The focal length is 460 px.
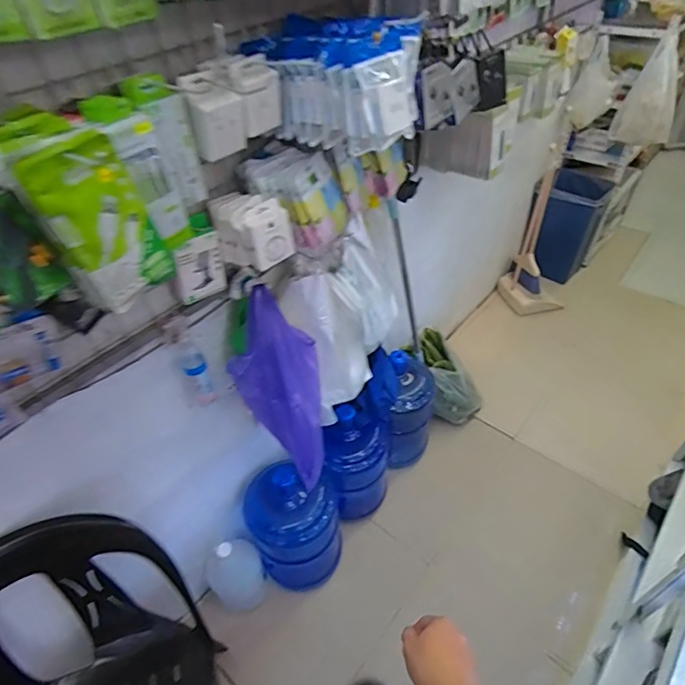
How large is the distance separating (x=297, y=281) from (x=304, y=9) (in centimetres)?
49.4

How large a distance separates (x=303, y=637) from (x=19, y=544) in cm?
83.5

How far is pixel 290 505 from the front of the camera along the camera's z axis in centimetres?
120.3

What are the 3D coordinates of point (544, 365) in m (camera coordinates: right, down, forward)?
(0.881, 0.102, 2.000)

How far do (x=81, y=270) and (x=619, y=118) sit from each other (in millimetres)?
2212

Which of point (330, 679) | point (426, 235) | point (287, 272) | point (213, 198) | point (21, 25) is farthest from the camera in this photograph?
point (426, 235)

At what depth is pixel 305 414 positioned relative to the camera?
3.150 feet

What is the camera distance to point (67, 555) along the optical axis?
82.7 centimetres

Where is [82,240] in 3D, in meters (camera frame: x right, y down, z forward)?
(-0.283, -0.111, 0.500)

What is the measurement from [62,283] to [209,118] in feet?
0.974

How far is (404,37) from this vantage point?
0.690m

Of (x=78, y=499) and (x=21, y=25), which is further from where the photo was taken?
(x=78, y=499)

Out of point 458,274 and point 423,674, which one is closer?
point 423,674

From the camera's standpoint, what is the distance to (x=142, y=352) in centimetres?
84.9

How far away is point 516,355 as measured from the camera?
6.727 ft

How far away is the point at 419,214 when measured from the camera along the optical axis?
1.503 m

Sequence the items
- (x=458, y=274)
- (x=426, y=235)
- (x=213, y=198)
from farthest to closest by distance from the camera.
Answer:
1. (x=458, y=274)
2. (x=426, y=235)
3. (x=213, y=198)

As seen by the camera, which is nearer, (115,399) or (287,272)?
(115,399)

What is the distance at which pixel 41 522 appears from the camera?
80.1 cm

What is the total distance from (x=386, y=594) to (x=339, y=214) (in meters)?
1.091

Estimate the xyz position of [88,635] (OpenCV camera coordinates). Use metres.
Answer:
(-0.531, 0.613, 0.961)

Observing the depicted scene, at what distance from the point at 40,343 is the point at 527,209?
6.381 feet

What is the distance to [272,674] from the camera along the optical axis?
4.142ft
